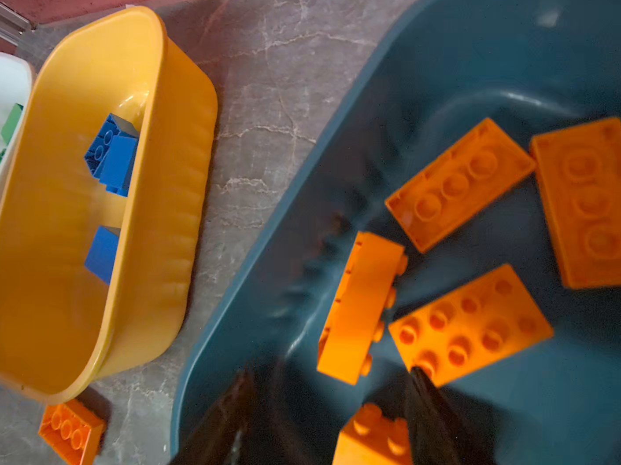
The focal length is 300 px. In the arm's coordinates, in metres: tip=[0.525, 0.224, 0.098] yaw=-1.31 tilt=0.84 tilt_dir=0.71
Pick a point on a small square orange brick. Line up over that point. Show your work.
Small square orange brick: pixel (370, 454)
Going straight down, the gripper lands at: (371, 360)
Gap right in the picture ≈ 0.000 m
Gap up in the picture ≈ -0.033 m
Picture right, in the arm's axes = (cos(yaw), sin(yaw)) = (cos(-1.31), sin(-1.31)) = (0.258, -0.966)
Picture up, in the arm's axes = (-sin(yaw), cos(yaw)) = (0.966, 0.258)
Move = gap right · picture right + gap up · picture up = 0.000 · (0.258, -0.966) + (-0.033) · (0.966, 0.258) = (-0.032, -0.009) m
Goal = tip + move = (0.525, 0.224) + (-0.032, -0.009) = (0.493, 0.215) m
Length of the move = √((-0.032)² + (-0.009)²) = 0.033 m
Already lined up (within 0.02 m)? 0.033 ≥ 0.02, so no
